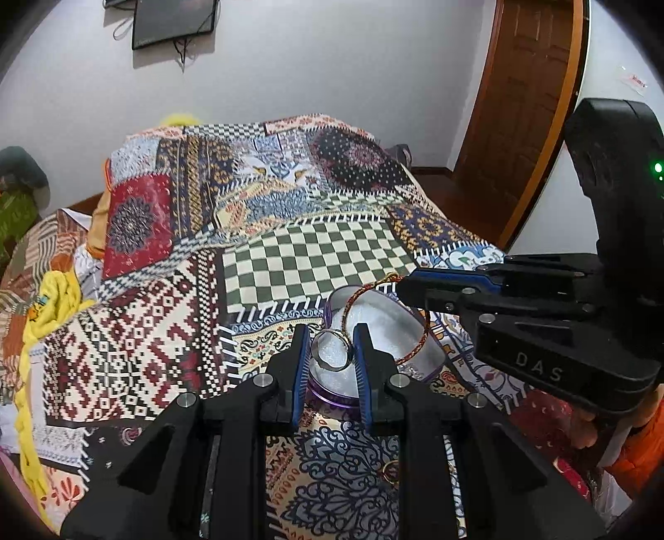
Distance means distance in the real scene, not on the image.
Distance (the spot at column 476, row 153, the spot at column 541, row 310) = 2.132 meters
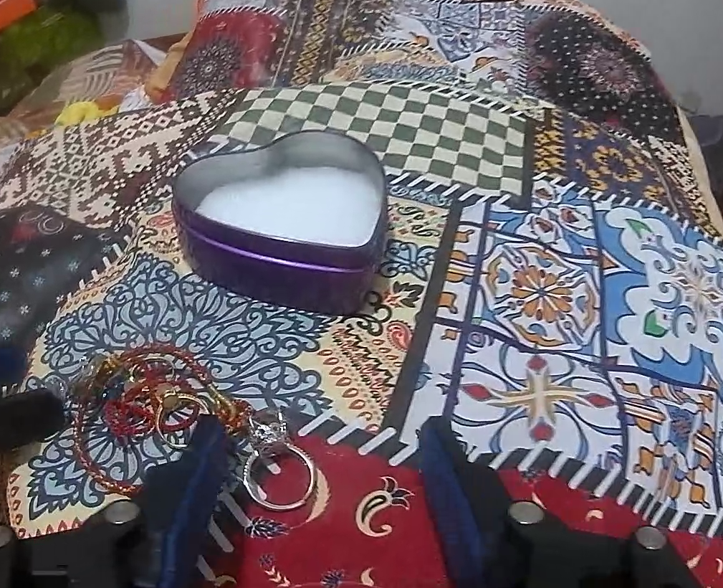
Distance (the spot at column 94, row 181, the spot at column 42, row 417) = 0.209 meters
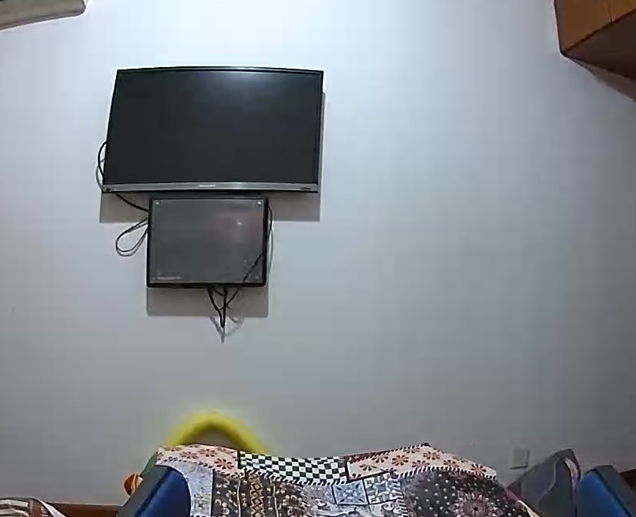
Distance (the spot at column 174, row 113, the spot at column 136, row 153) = 0.180 meters
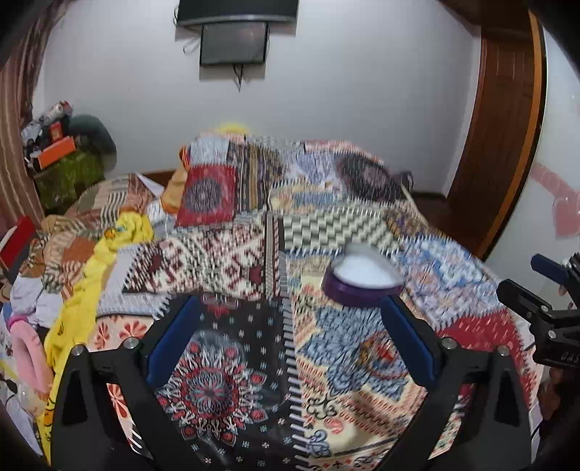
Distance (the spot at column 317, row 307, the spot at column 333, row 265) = 0.052 meters
